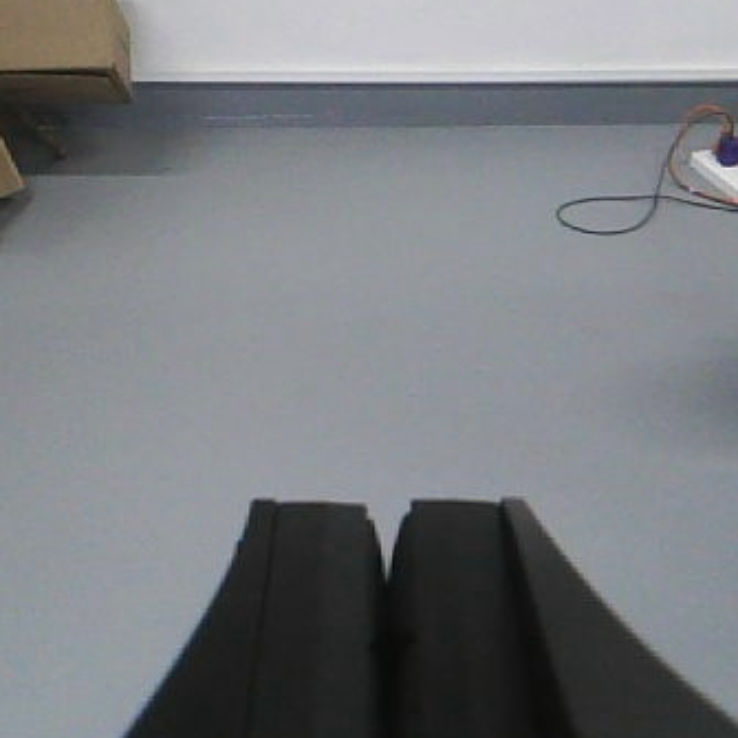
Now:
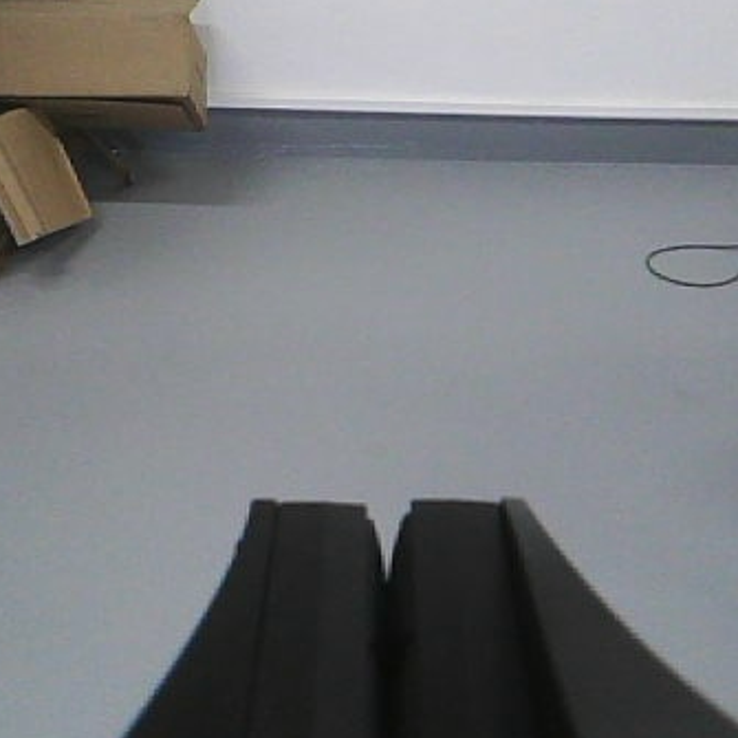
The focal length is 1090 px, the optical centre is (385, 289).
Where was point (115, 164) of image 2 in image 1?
[45, 139]
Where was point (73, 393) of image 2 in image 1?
[14, 351]
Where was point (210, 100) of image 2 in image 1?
[136, 74]
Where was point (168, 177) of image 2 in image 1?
[97, 150]
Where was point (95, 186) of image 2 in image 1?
[26, 160]
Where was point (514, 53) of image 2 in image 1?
[427, 22]
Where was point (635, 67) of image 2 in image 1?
[542, 32]
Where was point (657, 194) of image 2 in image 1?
[567, 153]
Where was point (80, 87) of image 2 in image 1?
[7, 61]
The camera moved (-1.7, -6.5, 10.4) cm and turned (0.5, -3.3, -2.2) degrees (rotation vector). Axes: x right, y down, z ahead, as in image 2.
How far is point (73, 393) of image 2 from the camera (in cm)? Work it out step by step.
Match in image 1: (14, 351)
Lens distortion: small
Without the rotation = (14, 351) rotated by (-0.5, 3.3, 2.2) degrees = (80, 347)
Shift in y = 347 − 393 = -46 px
Pixels from centre = 347 − 289 = 58 px
Depth = (focal length × move down − pixels from centre × move ahead) / shift = (1090 × (-6.5) − 58 × 10.4) / (-46) = (-7085 − 603.2) / (-46) = -7688.2 / (-46) = 167.1 cm
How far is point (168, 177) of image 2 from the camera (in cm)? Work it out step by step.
Match in image 1: (97, 150)
Lens distortion: small
Without the rotation = (97, 150) rotated by (-0.5, 3.3, 2.2) degrees = (169, 152)
Shift in y = 152 − 177 = -25 px
Pixels from centre = 152 − 289 = -137 px
Depth = (focal length × move down − pixels from centre × move ahead) / shift = (1090 × (-6.5) − (-137) × 10.4) / (-25) = (-7085 − (-1424.8)) / (-25) = -5660.2 / (-25) = 226.4 cm
